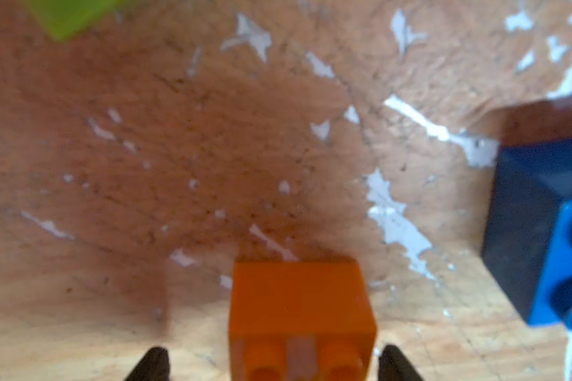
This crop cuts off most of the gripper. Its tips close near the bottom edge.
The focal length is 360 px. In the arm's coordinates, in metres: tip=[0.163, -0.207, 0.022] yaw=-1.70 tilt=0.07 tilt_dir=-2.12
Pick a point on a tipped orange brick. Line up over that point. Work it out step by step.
Tipped orange brick: at (300, 302)
Where the gripper would land: (270, 333)
Offset right in the image ≈ 0.006 m
Offset up in the image ≈ 0.025 m
Image right, in the arm's axes = (cos(yaw), sin(yaw)) = (cos(-1.70), sin(-1.70)) = (-0.129, -0.992)
Image up, in the arm's axes = (-sin(yaw), cos(yaw)) = (0.992, -0.129)
Move = offset right × image right + offset up × image up = 0.006 × (-0.129, -0.992) + 0.025 × (0.992, -0.129) = (0.024, -0.009) m
Goal = tip + move = (0.163, -0.207) + (0.024, -0.009) = (0.187, -0.216) m
Length of the move = √(0.024² + (-0.009)²) = 0.026 m
Lined up before moving (within 0.02 m)? 0.026 ≥ 0.02, so no
